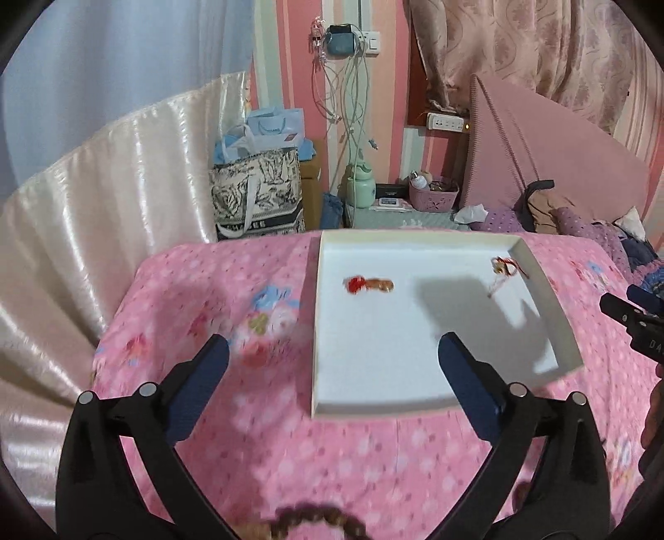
What's the length of the vector from point (x=249, y=274) to point (x=405, y=407) in inches? Roughly is fine. Return JSON.

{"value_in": 10}

Which is the far one, point (x=153, y=355) or point (x=497, y=234)? Return JSON.

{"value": "point (x=497, y=234)"}

If I'm looking through this camera, how far away is point (x=405, y=407) in inches? Roughly is fine. Return JSON.

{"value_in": 9}

How far does point (x=144, y=133) lie from the point of view of this shot in inches? Roughly is fine. Return JSON.

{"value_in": 11}

When you look at this photo, can you tell me which of the two, point (x=264, y=432) or point (x=249, y=274), is positioned farther away from the camera that took it? Return JSON.

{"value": "point (x=249, y=274)"}

Straight-line distance, point (x=153, y=355) to point (x=393, y=114) in inches? Roughly is fine. Return JSON.

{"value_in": 38}

